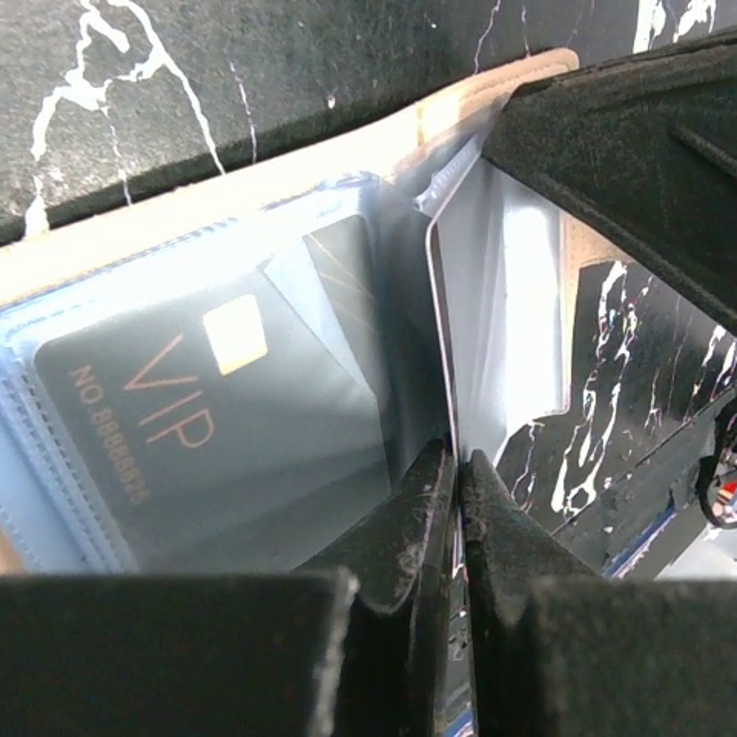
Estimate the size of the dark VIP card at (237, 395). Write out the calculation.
Real size ~ 4.8 cm
Opposite edges: (80, 457), (337, 356)
Apparent size = sqrt((337 - 80)**2 + (457 - 356)**2) = 276 px
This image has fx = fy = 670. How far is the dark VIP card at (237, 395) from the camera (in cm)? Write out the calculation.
Depth = focal length * real size / apparent size = 670 * 4.8 / 276 = 11.7 cm
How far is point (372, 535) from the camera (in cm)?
9.1
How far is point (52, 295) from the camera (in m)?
0.090
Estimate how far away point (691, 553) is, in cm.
49.7
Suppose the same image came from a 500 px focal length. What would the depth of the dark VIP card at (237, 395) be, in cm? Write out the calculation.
Depth = focal length * real size / apparent size = 500 * 4.8 / 276 = 8.7 cm
